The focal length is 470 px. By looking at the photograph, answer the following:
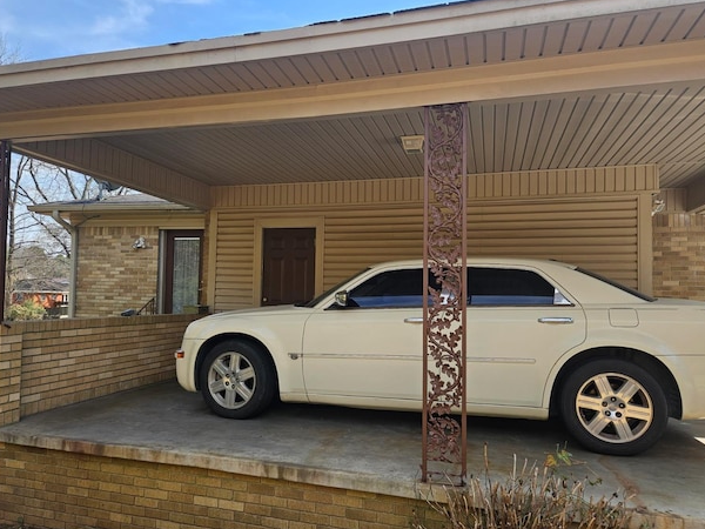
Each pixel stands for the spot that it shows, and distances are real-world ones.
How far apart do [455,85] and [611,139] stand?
2642mm

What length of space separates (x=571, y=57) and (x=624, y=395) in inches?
93.5

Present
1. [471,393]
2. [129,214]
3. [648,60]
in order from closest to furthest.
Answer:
[648,60] → [471,393] → [129,214]

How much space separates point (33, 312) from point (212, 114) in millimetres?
13248

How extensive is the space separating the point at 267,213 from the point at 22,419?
407cm

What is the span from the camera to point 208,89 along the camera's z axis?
374cm

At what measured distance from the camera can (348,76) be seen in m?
3.45

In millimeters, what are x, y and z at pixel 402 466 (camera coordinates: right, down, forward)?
(337, 1363, 3187)

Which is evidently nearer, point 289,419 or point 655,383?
point 655,383

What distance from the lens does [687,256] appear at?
736 centimetres

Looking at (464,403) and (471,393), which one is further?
(471,393)

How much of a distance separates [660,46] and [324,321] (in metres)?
3.04

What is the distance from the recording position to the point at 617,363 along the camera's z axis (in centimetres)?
348

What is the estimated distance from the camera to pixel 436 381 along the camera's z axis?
120 inches

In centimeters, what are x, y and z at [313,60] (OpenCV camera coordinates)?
(-27, -139, 326)

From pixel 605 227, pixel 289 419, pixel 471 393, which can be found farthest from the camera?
pixel 605 227

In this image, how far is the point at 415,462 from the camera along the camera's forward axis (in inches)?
128

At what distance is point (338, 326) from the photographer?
4.05m

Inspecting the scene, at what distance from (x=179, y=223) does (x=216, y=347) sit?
466cm

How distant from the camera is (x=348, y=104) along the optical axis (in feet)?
11.5

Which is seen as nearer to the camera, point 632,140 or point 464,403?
point 464,403

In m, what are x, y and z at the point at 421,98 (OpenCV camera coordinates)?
(0.48, -1.15, 3.31)

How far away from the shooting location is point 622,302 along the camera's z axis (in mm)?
3626
